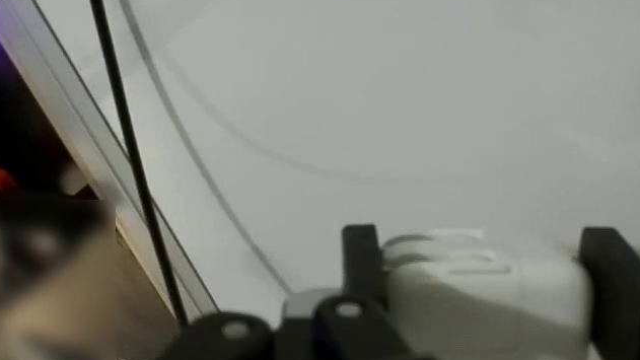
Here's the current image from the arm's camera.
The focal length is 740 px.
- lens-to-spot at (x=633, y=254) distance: 5.8 in
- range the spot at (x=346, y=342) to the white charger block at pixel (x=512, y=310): 1.9 in
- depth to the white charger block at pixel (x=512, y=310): 5.8 in
